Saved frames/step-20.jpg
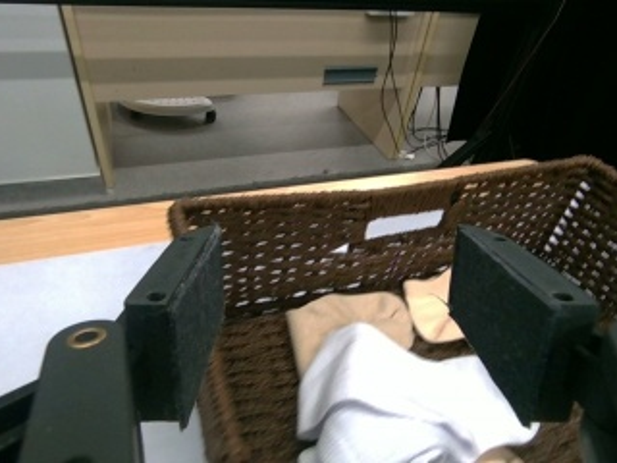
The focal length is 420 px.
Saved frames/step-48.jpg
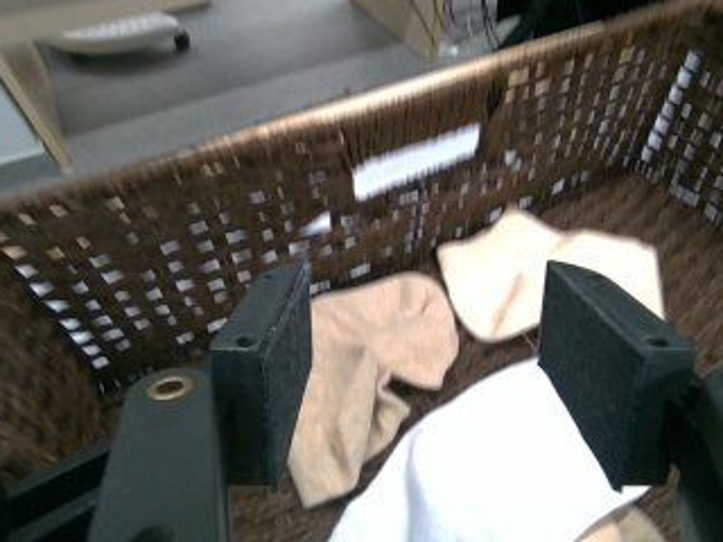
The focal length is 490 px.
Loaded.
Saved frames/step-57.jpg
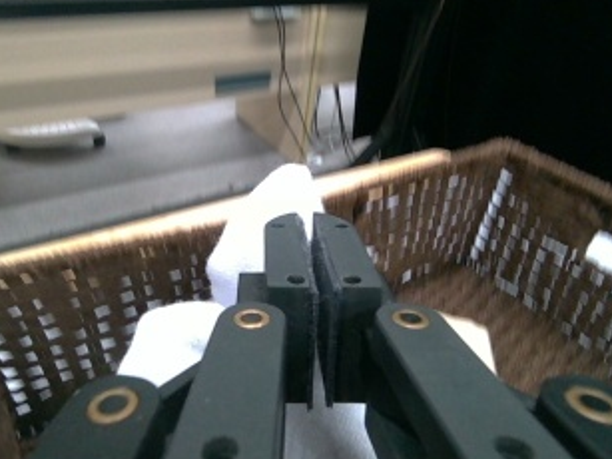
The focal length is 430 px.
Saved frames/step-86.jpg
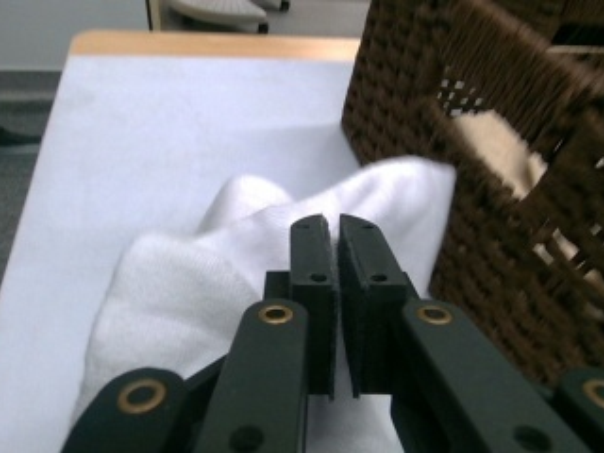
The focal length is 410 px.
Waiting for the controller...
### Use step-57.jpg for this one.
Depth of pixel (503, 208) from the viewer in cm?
roughly 36.7cm

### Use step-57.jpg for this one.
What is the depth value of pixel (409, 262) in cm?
roughly 35.8cm

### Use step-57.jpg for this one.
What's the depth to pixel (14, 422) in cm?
roughly 22.1cm

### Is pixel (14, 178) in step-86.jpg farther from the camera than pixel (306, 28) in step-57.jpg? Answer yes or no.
no

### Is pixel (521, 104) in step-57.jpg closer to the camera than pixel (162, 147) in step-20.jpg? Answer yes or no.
yes

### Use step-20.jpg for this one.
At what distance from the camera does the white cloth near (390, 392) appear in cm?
roughly 26.0cm

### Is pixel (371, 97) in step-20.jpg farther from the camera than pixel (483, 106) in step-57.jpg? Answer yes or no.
yes

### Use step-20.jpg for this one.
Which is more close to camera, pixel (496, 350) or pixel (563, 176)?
pixel (496, 350)

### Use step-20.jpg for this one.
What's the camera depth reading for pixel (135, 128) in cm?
roughly 185.1cm

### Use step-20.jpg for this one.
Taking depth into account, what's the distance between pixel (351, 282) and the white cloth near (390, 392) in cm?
roughly 12.5cm

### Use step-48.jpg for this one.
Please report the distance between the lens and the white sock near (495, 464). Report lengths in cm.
roughly 19.6cm

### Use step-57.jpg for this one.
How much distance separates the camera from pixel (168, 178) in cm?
roughly 164.1cm

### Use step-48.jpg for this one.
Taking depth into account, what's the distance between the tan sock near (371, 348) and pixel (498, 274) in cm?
roughly 9.0cm

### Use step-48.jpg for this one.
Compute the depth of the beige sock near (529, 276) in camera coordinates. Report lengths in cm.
roughly 27.5cm

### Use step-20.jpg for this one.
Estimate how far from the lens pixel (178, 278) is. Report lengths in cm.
roughly 7.5cm

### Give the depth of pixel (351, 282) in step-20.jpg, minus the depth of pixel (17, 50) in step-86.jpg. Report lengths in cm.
-87.0cm

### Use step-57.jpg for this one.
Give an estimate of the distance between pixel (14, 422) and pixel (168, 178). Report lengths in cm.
roughly 150.1cm

